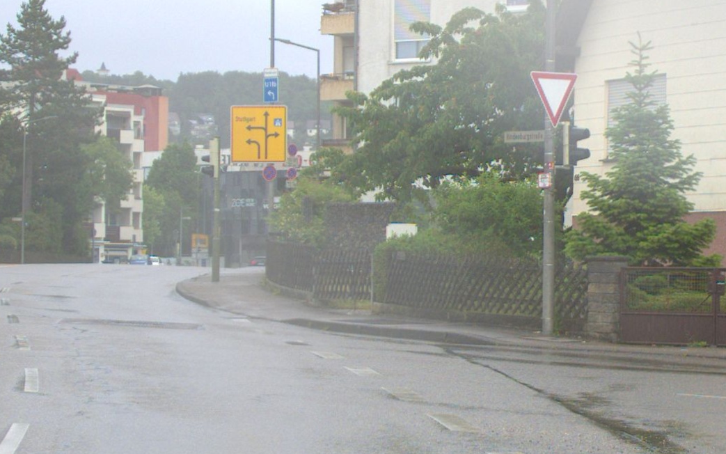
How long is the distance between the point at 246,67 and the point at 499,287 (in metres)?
29.9

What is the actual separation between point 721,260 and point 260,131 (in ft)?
104

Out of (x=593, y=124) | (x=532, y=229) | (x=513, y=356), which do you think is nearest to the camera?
(x=513, y=356)

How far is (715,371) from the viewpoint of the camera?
2499cm

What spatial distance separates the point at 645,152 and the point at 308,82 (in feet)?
102

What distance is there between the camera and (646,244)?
32.1 metres

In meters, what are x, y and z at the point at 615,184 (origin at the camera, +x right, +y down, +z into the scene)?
(3.47, -0.59, 32.75)

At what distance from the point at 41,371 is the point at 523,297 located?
12.0 meters

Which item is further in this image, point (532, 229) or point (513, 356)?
point (532, 229)

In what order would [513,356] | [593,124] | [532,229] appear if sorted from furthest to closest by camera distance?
[593,124] > [532,229] > [513,356]

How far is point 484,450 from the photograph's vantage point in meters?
15.9

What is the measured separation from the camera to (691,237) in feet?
105

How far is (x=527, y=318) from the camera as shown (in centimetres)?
3298

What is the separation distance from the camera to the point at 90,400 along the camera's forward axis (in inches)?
751

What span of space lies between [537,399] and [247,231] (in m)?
42.6

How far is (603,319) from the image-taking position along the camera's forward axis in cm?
3180

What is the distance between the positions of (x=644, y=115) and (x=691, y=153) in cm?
83

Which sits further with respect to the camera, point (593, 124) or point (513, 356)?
point (593, 124)

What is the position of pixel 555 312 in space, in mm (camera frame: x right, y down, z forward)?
(2646, 1178, 32818)

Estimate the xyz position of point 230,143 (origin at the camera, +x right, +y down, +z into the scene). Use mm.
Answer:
(-2837, -1769, 51386)

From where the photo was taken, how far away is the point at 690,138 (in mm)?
32616

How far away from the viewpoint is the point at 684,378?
2391cm
